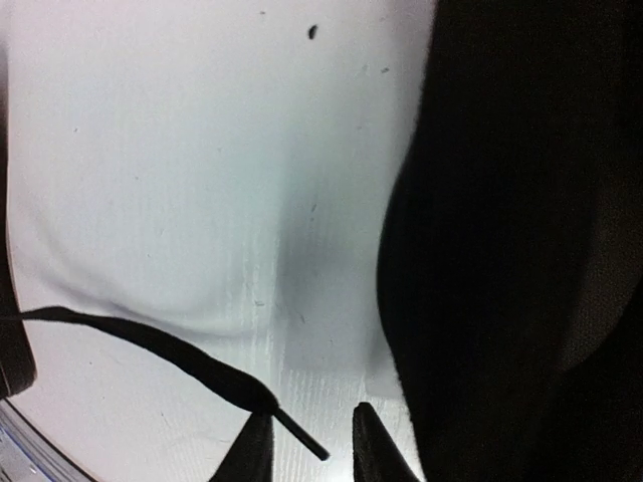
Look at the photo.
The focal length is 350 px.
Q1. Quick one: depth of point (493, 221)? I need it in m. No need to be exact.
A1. 0.08 m

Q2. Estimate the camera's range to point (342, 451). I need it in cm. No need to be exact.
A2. 11 cm

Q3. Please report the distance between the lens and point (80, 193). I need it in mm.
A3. 129 mm

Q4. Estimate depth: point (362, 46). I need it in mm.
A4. 81 mm

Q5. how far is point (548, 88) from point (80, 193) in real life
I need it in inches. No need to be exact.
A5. 7 in

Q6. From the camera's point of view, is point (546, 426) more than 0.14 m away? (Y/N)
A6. N

